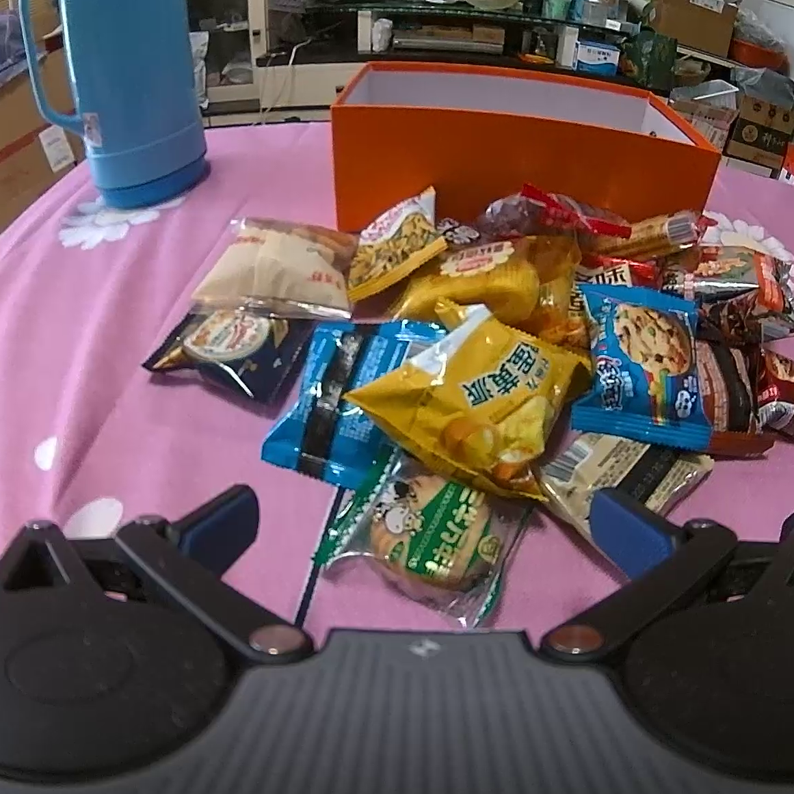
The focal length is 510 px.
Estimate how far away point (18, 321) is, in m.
0.298
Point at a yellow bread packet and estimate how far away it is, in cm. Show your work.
Pixel: (475, 404)
Edge pixels: (432, 470), (509, 327)
Apparent span = sqrt((509 - 432)**2 + (470 - 327)**2) = 162 px
Real span ~ 7.0 cm
Depth = focal length * real span / apparent span = 510 * 7.0 / 162 = 22.0 cm
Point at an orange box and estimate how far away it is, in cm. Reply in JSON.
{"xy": [475, 133], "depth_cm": 31.5}
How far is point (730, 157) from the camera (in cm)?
149.3
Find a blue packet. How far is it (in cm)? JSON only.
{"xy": [643, 395], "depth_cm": 22.1}
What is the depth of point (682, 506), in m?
0.223
